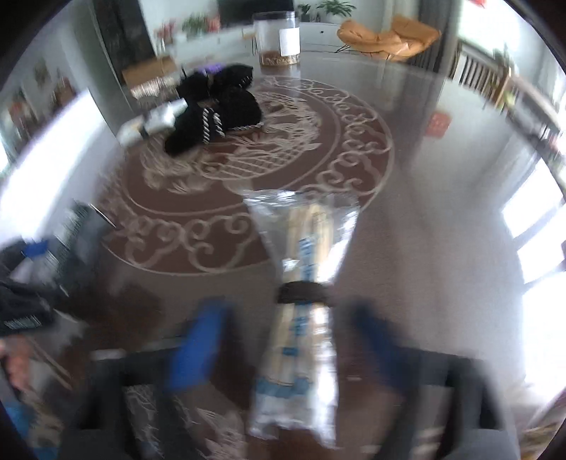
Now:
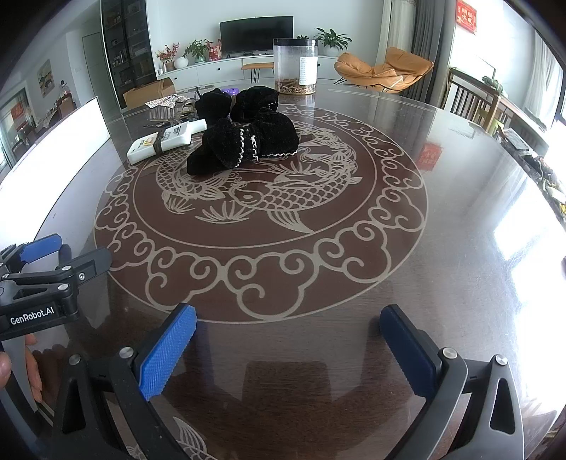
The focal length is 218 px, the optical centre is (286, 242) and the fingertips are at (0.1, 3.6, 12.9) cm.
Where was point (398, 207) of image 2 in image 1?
[354, 170]
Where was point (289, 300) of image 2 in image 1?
[230, 256]
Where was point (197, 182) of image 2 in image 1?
[172, 158]
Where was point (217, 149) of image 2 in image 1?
[184, 130]
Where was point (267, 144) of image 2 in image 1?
[231, 120]
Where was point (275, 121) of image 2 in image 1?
[239, 98]
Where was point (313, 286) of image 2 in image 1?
[252, 243]
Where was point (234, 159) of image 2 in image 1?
[199, 136]
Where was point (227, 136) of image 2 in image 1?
[193, 117]
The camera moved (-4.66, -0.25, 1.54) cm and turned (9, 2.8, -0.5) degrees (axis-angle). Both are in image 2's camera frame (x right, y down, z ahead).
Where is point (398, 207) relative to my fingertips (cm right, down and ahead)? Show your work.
Match in image 1: (354, 170)
Lens distortion: too large to triangulate
Depth by eye ≈ 16.6 cm
Right of the camera ≈ 9.5 cm
Down from the camera ≈ -3.0 cm
From the fingertips = (right, down, depth) - fingertips = (9.5, -3.0, 16.6) - (0.1, 3.6, 12.9) = (9.4, -6.6, 3.7) cm
Between the fingers? no
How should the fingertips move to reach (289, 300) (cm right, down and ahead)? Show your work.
Match in image 1: (230, 256)
Lens distortion: small
With the camera's turn undone = (230, 256) rotated by (-9, -2.8, 0.5) degrees = (217, 291)
Disparity in x = 217 - 289 = -72 px
Pixels from centre = 217 - 286 = -69 px
Depth = (focal length * move right - pixels from centre * move ahead) / disparity = (218 * (-4.66) - (-69) * 1.54) / (-72) = (-1015.88 - (-106.26)) / (-72) = -909.62 / (-72) = 12.6 cm
Right of the camera = (x - centre x) * depth / focal length = (289 - 286) * 12.6 / 218 = 0.2 cm
Down from the camera = (y - centre y) * depth / focal length = (300 - 242) * 12.6 / 218 = 3.4 cm
From the fingertips = (right, down, depth) - fingertips = (0.2, 3.4, 12.6) - (0.1, 3.6, 12.9) = (0.1, -0.2, -0.3) cm
Between the fingers? yes
